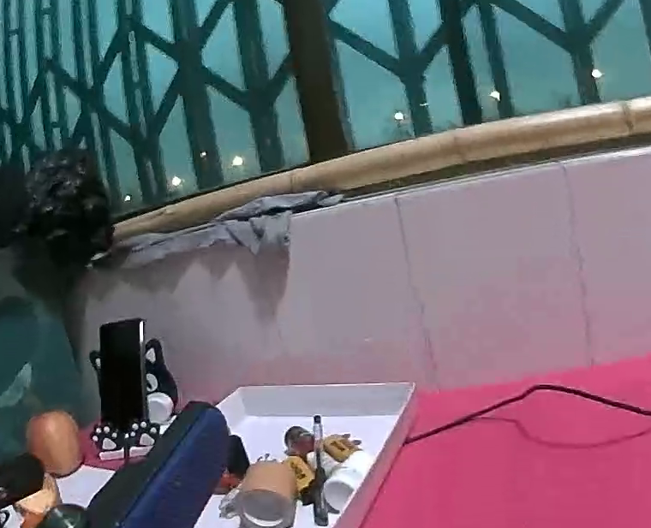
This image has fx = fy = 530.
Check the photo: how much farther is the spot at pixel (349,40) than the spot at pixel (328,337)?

147 mm behind.

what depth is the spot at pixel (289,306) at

It's about 688 mm away.

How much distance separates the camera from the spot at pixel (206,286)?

It's 724 mm away.

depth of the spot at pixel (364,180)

I'd estimate 655 mm.

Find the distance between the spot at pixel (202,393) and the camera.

About 770 mm.

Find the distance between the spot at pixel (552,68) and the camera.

Roughly 726 mm from the viewpoint.

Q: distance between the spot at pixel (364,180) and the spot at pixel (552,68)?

roughly 365 mm

